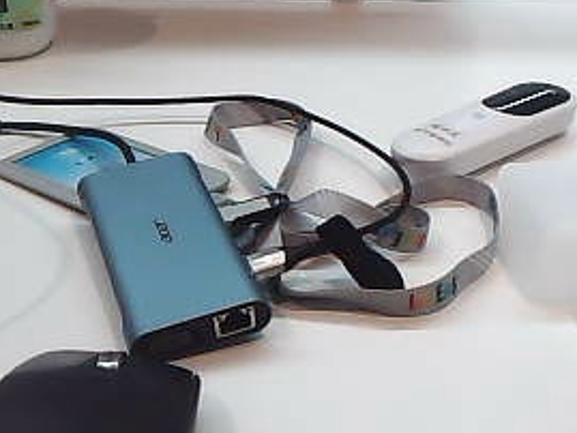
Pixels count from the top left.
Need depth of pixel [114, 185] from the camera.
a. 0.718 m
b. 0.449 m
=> b.
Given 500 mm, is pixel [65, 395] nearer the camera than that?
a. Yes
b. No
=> a.
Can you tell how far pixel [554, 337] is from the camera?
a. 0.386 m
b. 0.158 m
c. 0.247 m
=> a.
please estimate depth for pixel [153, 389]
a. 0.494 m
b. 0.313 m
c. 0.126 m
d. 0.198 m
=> b.
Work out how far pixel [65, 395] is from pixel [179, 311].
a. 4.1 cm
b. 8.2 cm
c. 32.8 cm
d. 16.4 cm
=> b.
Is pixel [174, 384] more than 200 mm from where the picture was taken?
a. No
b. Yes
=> b.
